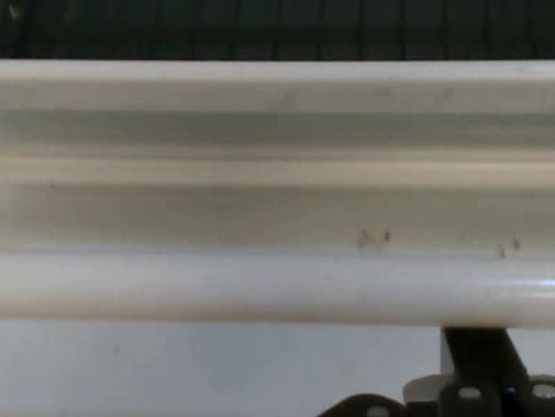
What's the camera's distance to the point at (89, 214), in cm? 48.3cm
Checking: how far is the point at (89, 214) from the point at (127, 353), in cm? 9.1cm
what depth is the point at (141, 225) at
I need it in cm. 47.5cm
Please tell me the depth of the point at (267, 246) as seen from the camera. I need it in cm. 45.7cm
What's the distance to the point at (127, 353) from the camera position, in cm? 43.3cm
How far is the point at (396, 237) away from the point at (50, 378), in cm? 19.1cm
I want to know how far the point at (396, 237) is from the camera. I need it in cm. 45.0cm
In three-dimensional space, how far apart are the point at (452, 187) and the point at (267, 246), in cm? 10.7cm
